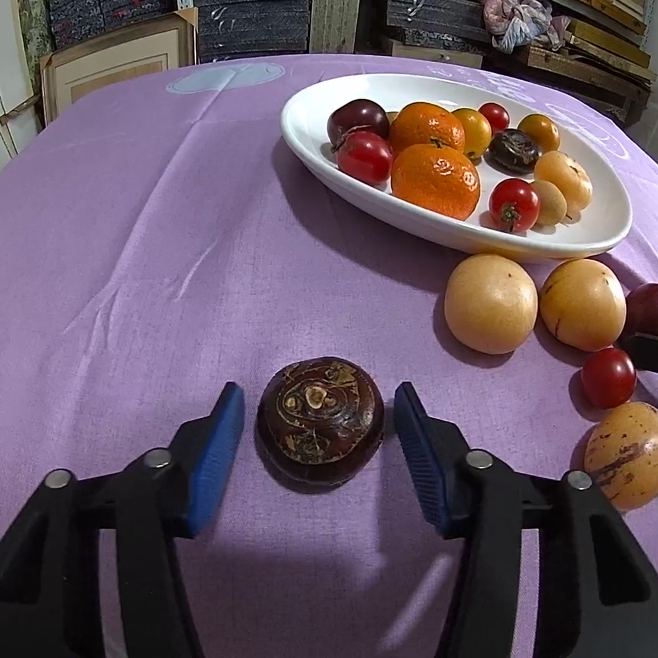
Cutting away the image from the top down, is the dark brown wrinkled fruit near (320, 411) gone before the speckled yellow fruit near (491, 296)? No
Once the photo is flipped top to bottom, which side of the frame holds the cherry tomato near (513, 202), left or right? Right
Suppose I flip the picture like a mirror. Where does the cherry tomato near (513, 202) land relative to the dark brown wrinkled fruit near (320, 411): left or right? Left
